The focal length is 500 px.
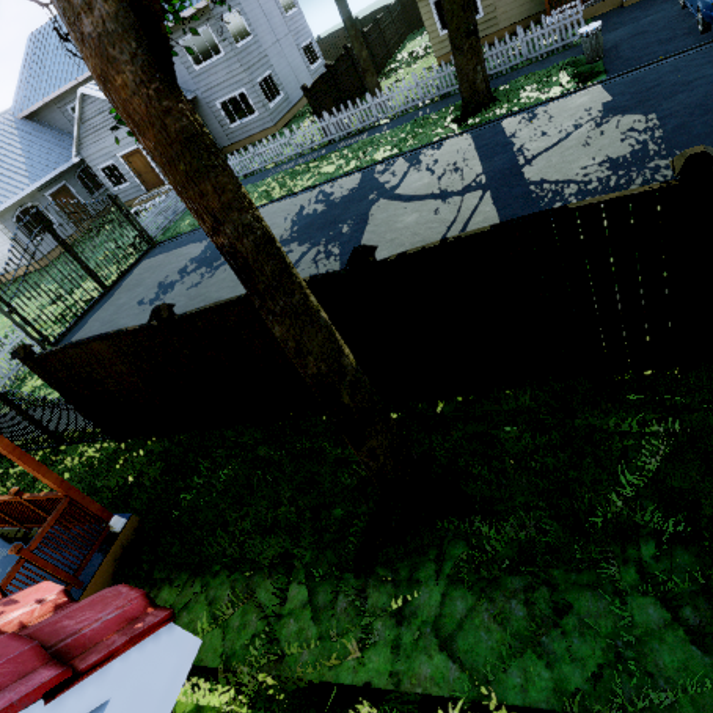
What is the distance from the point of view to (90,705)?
5.90 feet

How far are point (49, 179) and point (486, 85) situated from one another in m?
25.2

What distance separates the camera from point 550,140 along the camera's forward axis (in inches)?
493

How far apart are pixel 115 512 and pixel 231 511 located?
2.61 meters

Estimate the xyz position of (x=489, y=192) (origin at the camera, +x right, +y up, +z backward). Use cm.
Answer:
(324, 392, -1192)

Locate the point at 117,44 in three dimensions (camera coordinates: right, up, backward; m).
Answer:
(-1.45, 1.92, -3.32)

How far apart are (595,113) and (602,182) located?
12.6 ft

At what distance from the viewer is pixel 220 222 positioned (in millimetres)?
3880

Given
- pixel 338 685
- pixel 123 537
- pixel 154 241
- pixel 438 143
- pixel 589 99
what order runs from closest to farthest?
pixel 338 685
pixel 123 537
pixel 589 99
pixel 438 143
pixel 154 241

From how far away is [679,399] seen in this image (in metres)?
5.28

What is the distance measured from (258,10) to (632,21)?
20513 millimetres

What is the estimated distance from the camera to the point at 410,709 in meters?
4.55

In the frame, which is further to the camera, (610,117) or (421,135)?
(421,135)

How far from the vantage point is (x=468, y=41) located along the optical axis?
15.1 metres

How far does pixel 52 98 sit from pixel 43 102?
2.67ft

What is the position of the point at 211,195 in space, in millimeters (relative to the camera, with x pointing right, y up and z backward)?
(-1019, 1151, -3765)

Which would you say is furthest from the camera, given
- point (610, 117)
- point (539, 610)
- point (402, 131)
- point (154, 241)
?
point (154, 241)

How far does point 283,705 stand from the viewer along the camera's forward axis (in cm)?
508

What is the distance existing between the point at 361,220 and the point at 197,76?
62.4ft

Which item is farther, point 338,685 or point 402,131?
point 402,131

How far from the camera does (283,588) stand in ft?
19.8

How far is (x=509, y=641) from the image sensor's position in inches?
170

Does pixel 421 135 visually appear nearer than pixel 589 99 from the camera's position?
No
